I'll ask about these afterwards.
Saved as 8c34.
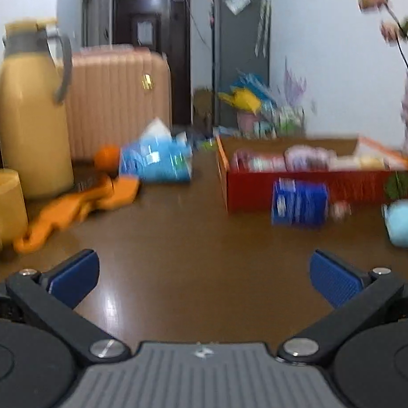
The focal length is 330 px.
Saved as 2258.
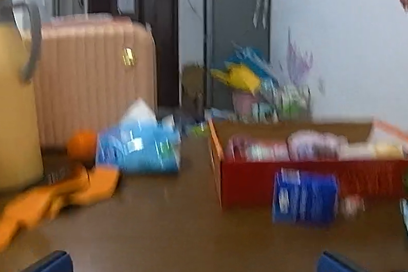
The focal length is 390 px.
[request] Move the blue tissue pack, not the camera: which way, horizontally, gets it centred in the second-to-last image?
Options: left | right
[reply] left
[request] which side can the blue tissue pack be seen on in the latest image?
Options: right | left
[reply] right
